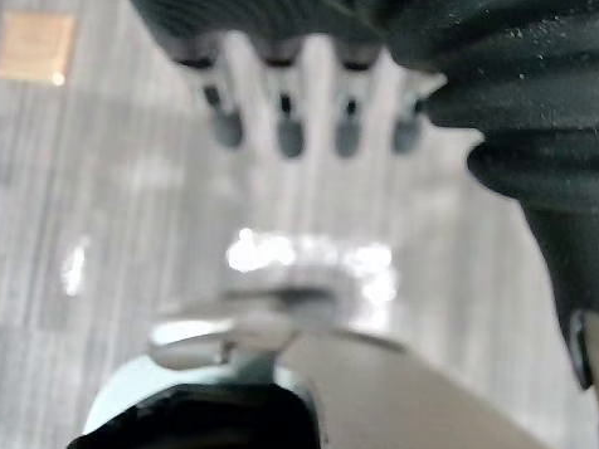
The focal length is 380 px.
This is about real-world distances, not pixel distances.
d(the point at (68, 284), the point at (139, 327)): 12.7cm.
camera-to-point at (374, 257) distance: 57.3cm.
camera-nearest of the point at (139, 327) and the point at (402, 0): The point at (402, 0).
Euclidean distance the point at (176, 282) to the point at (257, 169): 21.3cm.
